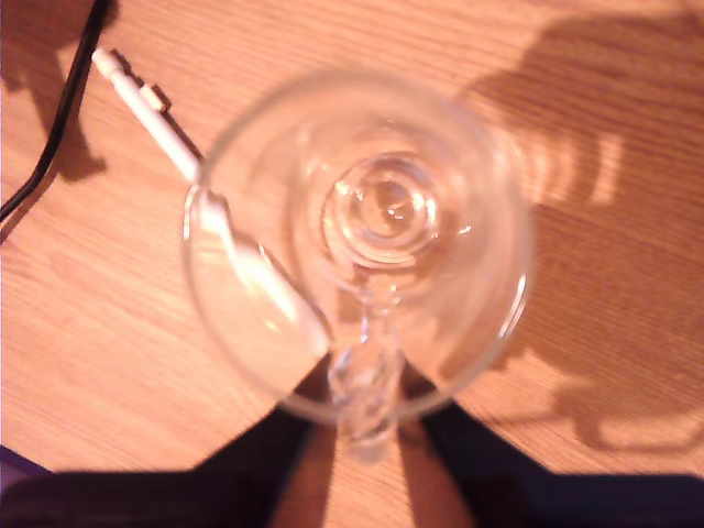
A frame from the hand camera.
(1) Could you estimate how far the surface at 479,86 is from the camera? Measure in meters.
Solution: 0.186 meters
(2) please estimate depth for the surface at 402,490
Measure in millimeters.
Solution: 223 millimeters
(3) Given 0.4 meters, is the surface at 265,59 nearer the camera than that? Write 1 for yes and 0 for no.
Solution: 1
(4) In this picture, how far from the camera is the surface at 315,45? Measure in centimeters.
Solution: 19.1 centimeters
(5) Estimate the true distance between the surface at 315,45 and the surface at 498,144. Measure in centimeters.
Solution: 7.9 centimeters
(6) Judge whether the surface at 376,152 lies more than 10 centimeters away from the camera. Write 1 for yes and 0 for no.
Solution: 1
